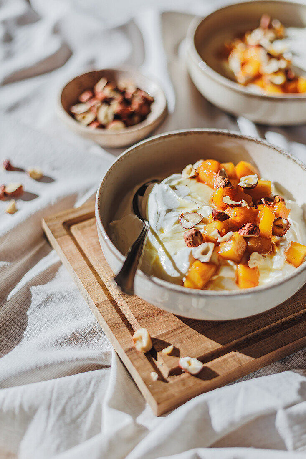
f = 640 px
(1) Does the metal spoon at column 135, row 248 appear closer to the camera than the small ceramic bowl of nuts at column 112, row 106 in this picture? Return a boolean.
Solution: true
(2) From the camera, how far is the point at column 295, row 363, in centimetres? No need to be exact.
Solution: 46 cm
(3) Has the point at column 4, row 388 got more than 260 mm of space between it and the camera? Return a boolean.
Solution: true
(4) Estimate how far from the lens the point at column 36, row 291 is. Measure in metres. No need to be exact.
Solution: 0.50 m
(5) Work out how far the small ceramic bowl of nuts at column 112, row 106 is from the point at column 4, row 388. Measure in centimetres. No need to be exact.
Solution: 28 cm
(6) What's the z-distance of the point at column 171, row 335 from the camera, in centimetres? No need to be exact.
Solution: 45 cm
